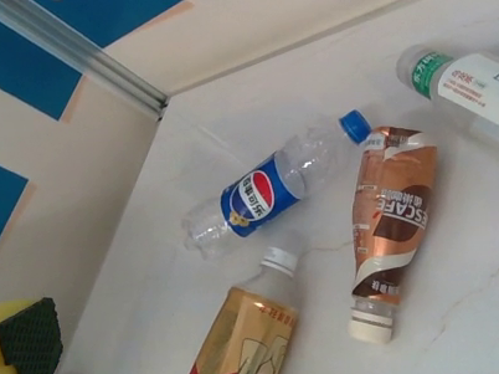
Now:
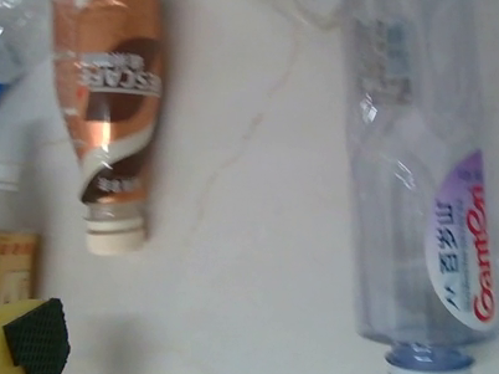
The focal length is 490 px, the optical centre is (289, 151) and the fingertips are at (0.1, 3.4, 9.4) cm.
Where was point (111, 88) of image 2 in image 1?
[397, 216]
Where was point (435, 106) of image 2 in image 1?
out of view
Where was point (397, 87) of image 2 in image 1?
out of view
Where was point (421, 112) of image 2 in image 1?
out of view
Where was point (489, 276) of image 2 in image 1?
out of view
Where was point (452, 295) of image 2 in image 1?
out of view
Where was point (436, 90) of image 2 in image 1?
out of view
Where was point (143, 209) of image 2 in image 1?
[393, 313]
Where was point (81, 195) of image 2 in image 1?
[352, 289]
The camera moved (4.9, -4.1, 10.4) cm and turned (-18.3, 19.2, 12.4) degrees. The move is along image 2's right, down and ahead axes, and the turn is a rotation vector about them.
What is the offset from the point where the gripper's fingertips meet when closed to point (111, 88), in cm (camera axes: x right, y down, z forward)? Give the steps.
Same point in image 1: (397, 216)
Lens distortion: small
Corrected for the turn = (397, 216) rotated by (18.3, -19.2, -12.4) degrees = (225, 51)
Disparity in x = 225 - 111 = 114 px
Pixels from centre = 225 - 289 = -64 px
Depth = (focal length * move right - pixels from centre * move ahead) / disparity = (490 * 4.9 - (-64) * 10.4) / 114 = (2401 - (-665.6)) / 114 = 3066.6 / 114 = 26.9 cm
Right of the camera = (x - centre x) * depth / focal length = (111 - 289) * 26.9 / 490 = -9.8 cm
Down from the camera = (y - centre y) * depth / focal length = (88 - 151) * 26.9 / 490 = -3.5 cm
Offset = (right, down, depth) - fingertips = (-9.8, -3.5, 26.9) - (0.1, 3.4, 9.4) = (-9.9, -6.9, 17.5) cm
Is that point where the fingertips would close? no
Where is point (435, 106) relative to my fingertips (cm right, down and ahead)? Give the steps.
Same point in image 1: out of view, so can't triangulate
Depth by eye: about 19.0 cm
Right of the camera = (x - centre x) * depth / focal length = (435 - 289) * 19.0 / 490 = 5.7 cm
Down from the camera = (y - centre y) * depth / focal length = (106 - 151) * 19.0 / 490 = -1.7 cm
Offset = (right, down, depth) - fingertips = (5.7, -1.7, 19.0) - (0.1, 3.4, 9.4) = (5.6, -5.1, 9.6) cm
Is that point where the fingertips would close? no
